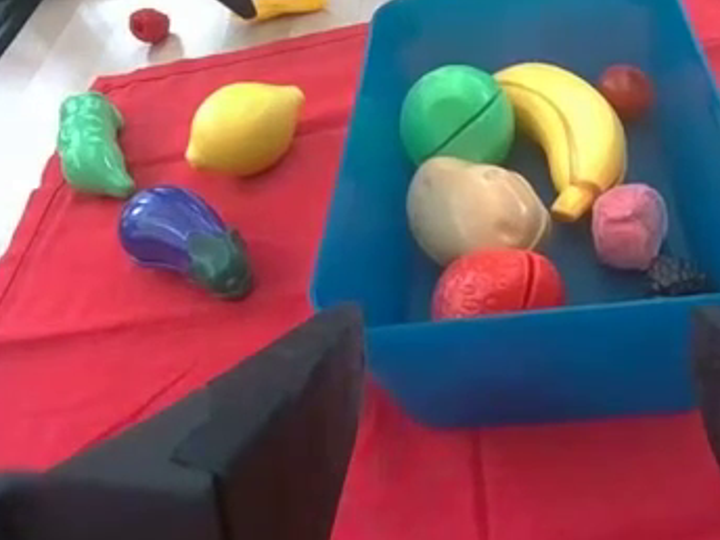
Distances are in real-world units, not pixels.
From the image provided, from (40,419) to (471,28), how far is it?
0.24m

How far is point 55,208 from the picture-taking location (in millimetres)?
379

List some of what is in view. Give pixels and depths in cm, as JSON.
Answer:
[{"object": "tupperware", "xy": [718, 273], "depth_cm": 21.3}]

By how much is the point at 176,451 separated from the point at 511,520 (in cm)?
15.5

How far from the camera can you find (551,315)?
16.4cm

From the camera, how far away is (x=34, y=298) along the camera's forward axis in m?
0.34

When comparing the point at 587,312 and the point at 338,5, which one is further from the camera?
the point at 338,5

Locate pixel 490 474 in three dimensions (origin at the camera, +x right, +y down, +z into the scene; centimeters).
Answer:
(4.1, 6.3, 20.8)

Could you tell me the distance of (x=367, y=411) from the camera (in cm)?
23.7

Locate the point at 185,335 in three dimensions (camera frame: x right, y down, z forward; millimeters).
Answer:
(-68, 26, 290)

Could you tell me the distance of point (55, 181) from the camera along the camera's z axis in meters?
0.40

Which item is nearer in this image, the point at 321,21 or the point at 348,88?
the point at 348,88

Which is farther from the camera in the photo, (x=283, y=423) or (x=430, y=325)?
(x=430, y=325)

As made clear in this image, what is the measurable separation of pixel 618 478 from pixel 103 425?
18.5 cm

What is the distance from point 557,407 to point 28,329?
0.23 metres

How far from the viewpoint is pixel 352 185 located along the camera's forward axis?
0.747 ft

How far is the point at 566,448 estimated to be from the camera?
0.20 metres

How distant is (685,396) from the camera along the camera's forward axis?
19.1 centimetres
